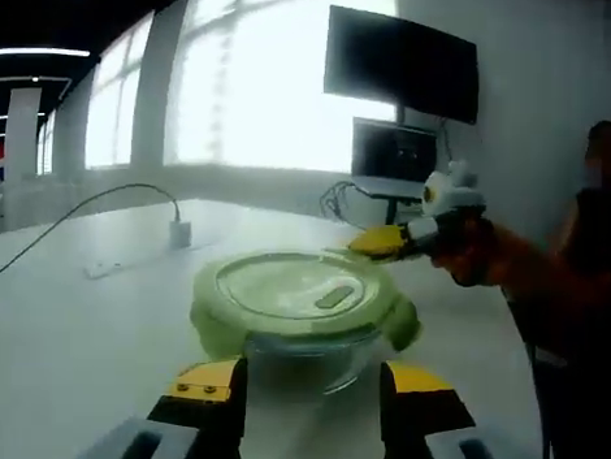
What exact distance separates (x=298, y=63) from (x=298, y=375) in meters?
1.715

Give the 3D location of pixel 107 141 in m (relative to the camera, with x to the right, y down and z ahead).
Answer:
(-2.474, -1.158, 2.662)

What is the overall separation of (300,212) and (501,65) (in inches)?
54.17

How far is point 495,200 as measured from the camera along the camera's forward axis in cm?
101.9

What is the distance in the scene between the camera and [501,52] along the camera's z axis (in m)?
0.878

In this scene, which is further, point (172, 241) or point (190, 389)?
point (172, 241)

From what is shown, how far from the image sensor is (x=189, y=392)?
7.5cm

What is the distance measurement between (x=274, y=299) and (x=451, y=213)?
217 millimetres

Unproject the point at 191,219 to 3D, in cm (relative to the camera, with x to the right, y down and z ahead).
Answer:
(-35.0, -3.6, 80.0)

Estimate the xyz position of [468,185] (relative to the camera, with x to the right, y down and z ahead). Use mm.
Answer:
(211, -61, 311)

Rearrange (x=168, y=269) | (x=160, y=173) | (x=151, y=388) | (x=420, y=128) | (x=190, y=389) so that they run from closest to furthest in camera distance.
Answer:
(x=190, y=389) < (x=151, y=388) < (x=168, y=269) < (x=420, y=128) < (x=160, y=173)

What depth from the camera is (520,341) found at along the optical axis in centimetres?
24.5

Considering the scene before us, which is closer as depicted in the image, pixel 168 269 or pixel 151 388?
pixel 151 388

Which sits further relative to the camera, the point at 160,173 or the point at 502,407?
the point at 160,173

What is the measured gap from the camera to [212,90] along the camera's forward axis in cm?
180.1

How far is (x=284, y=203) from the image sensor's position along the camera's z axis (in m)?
1.622

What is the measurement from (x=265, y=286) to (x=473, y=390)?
211mm

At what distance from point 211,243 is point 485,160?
3.793 ft

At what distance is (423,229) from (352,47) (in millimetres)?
854

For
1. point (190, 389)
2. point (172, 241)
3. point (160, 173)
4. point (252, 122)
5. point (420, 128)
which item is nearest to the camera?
point (190, 389)

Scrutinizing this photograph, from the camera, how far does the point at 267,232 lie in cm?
70.4

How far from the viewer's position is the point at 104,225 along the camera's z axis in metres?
0.644

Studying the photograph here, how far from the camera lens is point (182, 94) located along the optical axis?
1.952 metres
